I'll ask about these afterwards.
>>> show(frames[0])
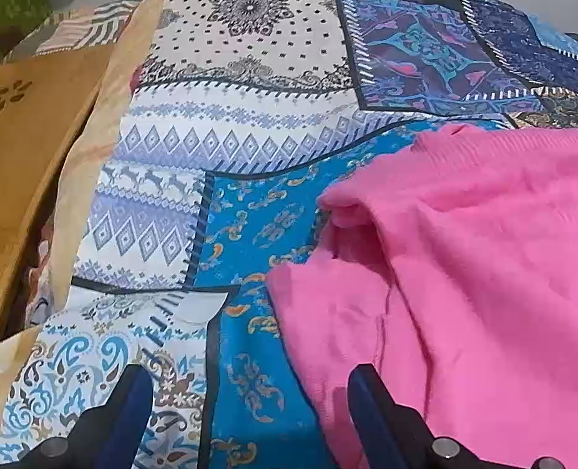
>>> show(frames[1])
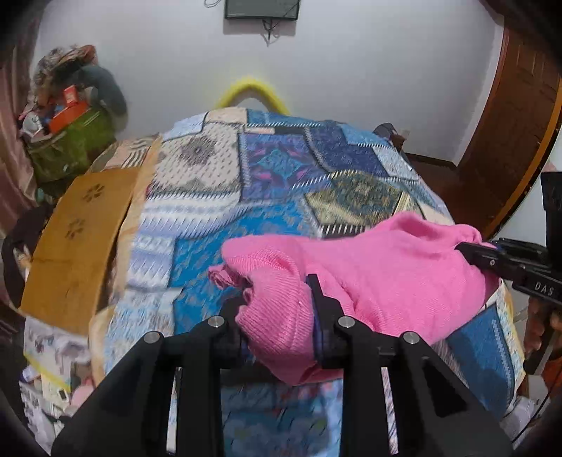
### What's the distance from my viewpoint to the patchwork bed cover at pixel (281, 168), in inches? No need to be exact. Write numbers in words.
nineteen inches

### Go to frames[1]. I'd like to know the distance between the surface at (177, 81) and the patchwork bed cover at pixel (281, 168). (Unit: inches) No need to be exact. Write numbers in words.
forty-three inches

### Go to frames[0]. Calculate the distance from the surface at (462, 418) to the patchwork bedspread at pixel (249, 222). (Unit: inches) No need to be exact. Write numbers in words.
eight inches

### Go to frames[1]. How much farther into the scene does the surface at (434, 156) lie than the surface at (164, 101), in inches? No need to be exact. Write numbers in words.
twenty-five inches

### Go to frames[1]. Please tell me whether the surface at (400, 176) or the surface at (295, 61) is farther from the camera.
the surface at (295, 61)

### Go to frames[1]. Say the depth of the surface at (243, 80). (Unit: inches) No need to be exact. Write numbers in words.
forty-two inches

